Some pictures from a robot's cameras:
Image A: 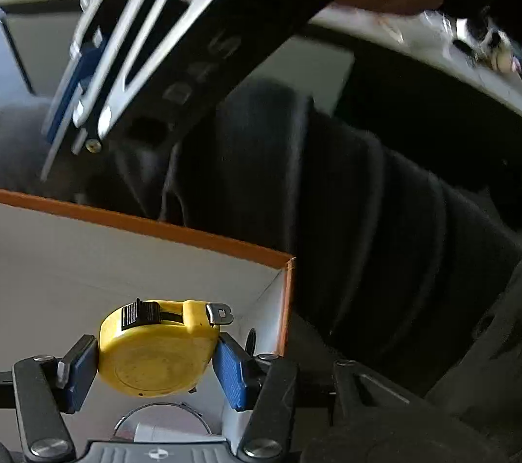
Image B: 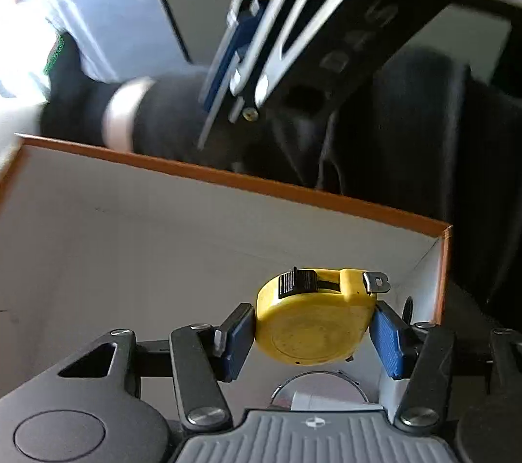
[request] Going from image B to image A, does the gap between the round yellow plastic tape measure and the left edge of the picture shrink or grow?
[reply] shrink
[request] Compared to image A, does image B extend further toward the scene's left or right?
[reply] left
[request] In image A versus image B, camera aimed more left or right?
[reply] right
